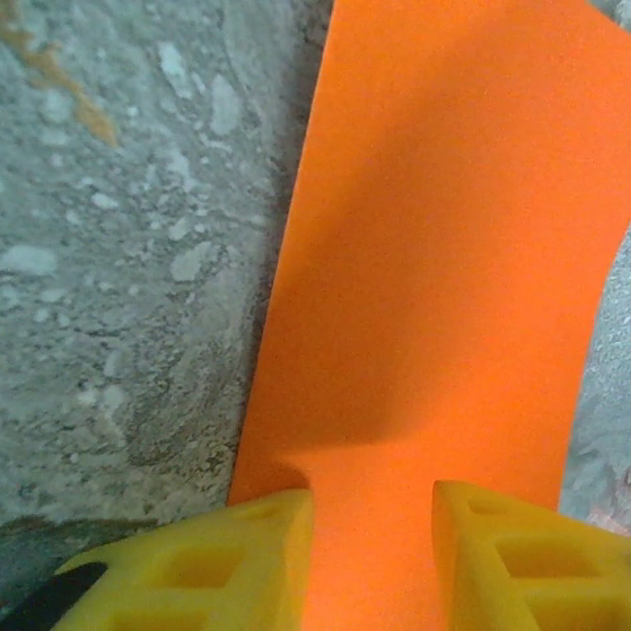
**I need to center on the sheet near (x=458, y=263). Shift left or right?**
Right.

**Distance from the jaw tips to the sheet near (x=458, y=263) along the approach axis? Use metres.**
I'd say 0.015 meters.

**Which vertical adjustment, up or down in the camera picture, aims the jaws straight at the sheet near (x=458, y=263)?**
The answer is up.

